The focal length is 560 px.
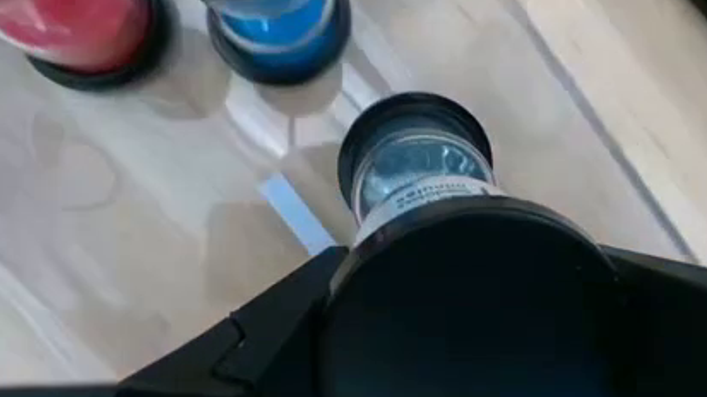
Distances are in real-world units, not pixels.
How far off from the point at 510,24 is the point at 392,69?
0.152ft

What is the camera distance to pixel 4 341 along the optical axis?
0.642 feet

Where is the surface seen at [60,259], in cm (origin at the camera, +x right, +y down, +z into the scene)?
(-9.5, 2.0, 19.5)

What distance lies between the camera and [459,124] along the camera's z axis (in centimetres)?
15.9

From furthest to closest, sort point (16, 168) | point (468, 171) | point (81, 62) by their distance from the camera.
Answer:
point (16, 168)
point (81, 62)
point (468, 171)

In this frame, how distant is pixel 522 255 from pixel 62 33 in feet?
0.454

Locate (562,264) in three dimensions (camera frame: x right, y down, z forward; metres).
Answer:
(0.029, 0.009, 0.076)

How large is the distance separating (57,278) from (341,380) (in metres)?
0.150

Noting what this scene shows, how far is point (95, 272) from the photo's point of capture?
0.195 metres

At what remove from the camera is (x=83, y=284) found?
19.5 cm

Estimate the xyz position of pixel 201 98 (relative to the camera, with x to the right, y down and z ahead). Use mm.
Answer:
(-51, -34, 193)

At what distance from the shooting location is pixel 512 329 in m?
0.078

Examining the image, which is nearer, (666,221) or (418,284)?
(418,284)

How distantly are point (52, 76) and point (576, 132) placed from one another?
0.577 feet

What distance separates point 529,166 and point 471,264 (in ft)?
0.433

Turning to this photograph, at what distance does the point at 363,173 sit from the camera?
0.147 meters

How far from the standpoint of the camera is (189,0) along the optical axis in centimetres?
19.2

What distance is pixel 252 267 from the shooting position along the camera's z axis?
0.644 ft

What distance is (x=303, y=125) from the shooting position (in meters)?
0.194

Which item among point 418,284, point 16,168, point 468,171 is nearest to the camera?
point 418,284

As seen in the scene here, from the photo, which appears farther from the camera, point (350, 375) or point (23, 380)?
point (23, 380)

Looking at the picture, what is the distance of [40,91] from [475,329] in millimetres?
174

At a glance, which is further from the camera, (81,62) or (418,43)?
(418,43)
